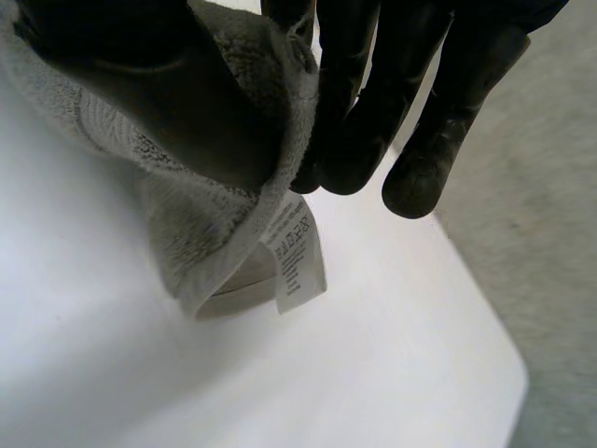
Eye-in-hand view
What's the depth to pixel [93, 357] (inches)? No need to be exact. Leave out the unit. 10
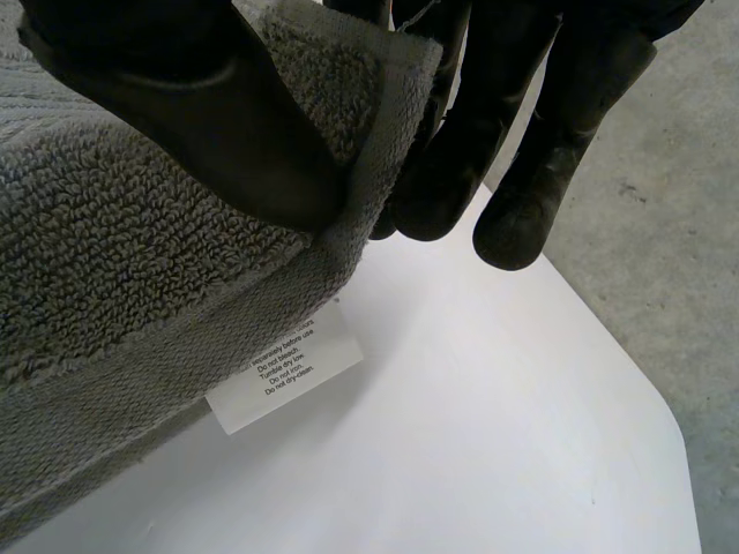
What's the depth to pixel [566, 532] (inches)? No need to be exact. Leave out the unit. 10
